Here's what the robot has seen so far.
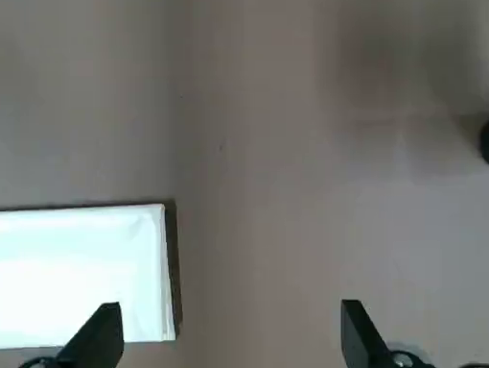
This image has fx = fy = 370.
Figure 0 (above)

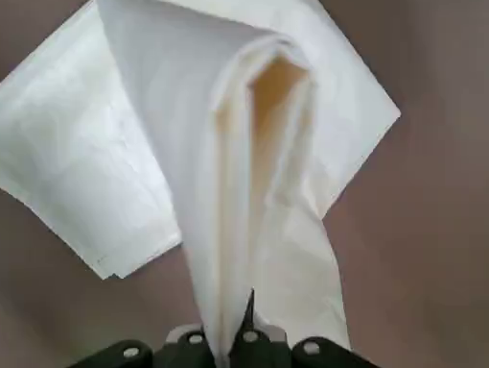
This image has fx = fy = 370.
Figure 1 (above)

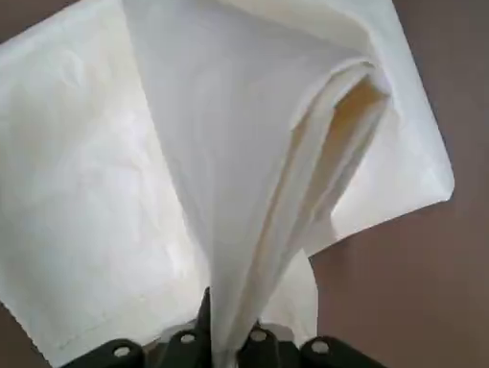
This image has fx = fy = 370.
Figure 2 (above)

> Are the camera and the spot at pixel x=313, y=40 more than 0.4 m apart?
no
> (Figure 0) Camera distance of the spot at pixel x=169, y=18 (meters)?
0.556
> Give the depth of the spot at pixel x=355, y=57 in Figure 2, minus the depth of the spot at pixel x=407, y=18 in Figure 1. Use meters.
-0.158
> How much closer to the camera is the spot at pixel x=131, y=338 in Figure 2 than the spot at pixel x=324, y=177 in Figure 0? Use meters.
0.283
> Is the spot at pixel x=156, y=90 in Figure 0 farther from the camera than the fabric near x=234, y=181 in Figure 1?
yes
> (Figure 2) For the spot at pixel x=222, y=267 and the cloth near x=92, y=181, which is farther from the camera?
cloth near x=92, y=181
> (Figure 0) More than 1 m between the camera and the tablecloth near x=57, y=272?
no
